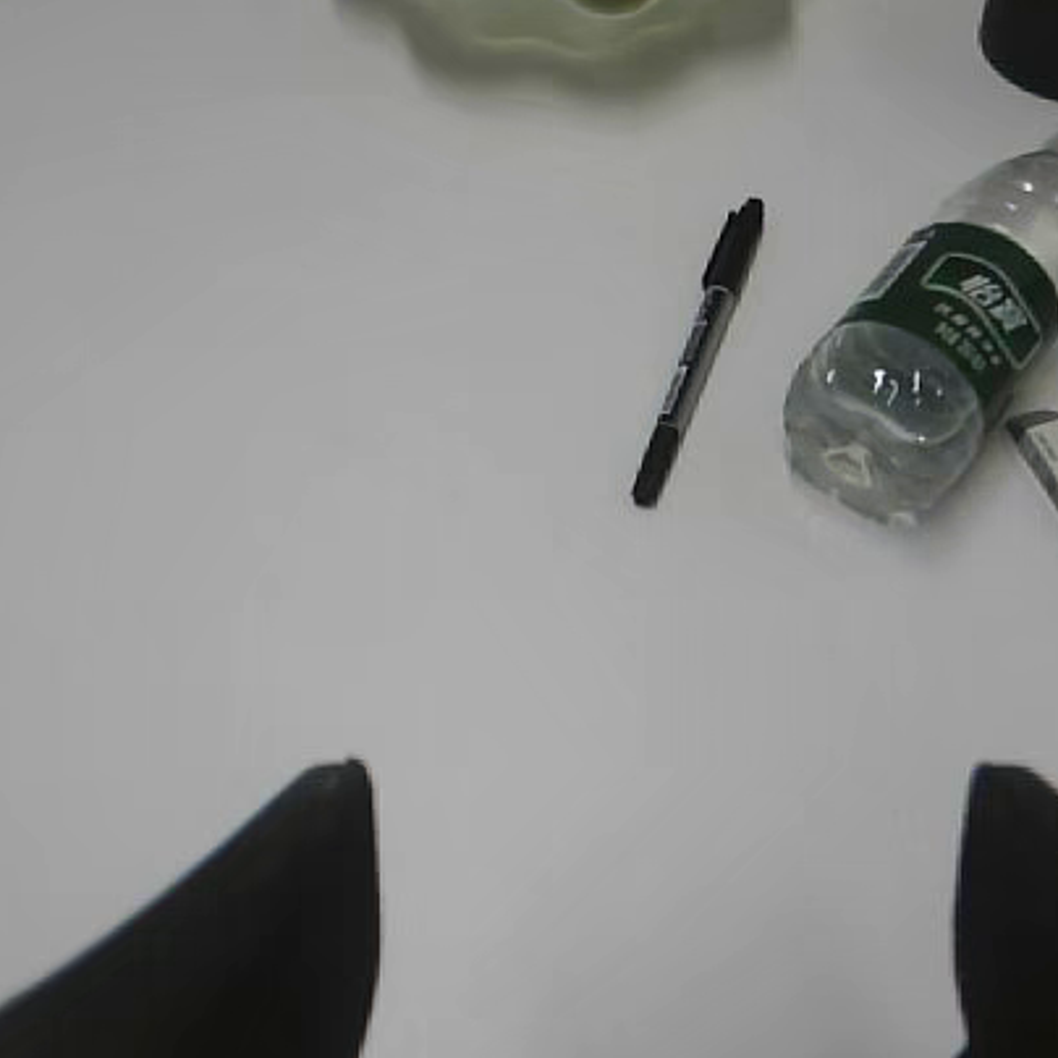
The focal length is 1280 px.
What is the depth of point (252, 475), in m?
0.414
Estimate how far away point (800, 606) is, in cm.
39.1
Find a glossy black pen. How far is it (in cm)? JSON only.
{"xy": [731, 257], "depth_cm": 45.8}
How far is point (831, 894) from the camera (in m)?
0.341
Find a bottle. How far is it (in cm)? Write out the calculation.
Pixel: (894, 399)
Endpoints: (899, 252), (1041, 355)
Span in the image = sqrt((1041 - 899)^2 + (355 - 252)^2) = 175 px
True span ≈ 5.4 cm
Depth = focal length * true span / span in the image = 1280 * 5.4 / 175 = 39.5 cm
